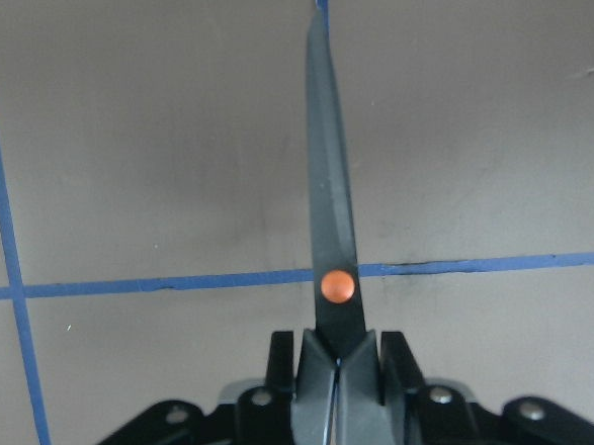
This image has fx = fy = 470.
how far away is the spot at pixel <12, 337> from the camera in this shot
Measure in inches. 13.3 inches.
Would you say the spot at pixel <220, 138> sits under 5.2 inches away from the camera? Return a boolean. False
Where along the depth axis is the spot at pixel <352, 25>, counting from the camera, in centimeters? 30.2 centimeters.
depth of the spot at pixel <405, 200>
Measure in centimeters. 32.3 centimeters.
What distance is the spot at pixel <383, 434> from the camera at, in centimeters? 13.5 centimeters.
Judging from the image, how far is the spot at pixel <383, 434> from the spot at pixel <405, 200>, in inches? 8.2 inches.
